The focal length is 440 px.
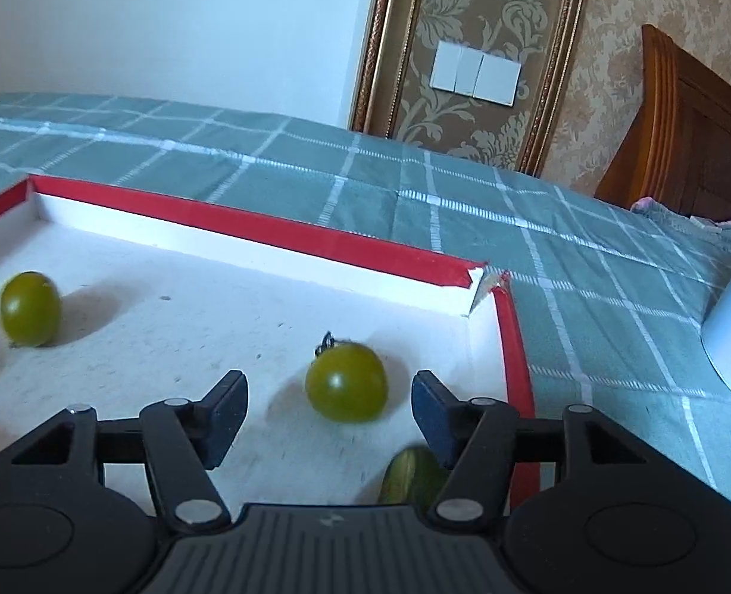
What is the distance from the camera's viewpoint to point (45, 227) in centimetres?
24.7

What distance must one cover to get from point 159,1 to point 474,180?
0.648 metres

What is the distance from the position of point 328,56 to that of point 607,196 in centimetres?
71.1

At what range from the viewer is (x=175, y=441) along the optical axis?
7.5 centimetres

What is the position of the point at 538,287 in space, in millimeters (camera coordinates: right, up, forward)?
(133, 6, 325)

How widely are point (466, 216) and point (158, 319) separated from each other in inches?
11.39

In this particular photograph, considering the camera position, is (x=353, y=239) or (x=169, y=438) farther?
(x=353, y=239)

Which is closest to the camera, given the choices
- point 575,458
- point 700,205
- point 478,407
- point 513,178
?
point 575,458

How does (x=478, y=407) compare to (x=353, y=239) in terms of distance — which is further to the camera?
(x=353, y=239)

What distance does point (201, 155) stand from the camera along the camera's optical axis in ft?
1.312

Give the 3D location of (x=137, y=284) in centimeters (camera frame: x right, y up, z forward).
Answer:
(-12.7, 0.6, 22.6)

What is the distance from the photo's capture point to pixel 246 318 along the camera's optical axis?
0.226 meters

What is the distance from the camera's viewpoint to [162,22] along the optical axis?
0.639 metres

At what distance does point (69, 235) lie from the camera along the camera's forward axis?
0.807ft

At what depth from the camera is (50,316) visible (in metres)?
0.166

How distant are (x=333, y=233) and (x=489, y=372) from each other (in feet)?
0.376

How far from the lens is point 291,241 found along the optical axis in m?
0.252

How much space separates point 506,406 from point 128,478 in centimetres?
12.3

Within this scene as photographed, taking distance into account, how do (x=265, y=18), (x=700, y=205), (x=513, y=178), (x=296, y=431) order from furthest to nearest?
(x=700, y=205)
(x=265, y=18)
(x=513, y=178)
(x=296, y=431)

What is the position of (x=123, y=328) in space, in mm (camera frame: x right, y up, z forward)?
(-120, -17, 198)

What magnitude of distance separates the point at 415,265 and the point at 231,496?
0.160 m

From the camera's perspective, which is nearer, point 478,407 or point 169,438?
point 169,438

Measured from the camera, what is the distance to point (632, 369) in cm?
26.4
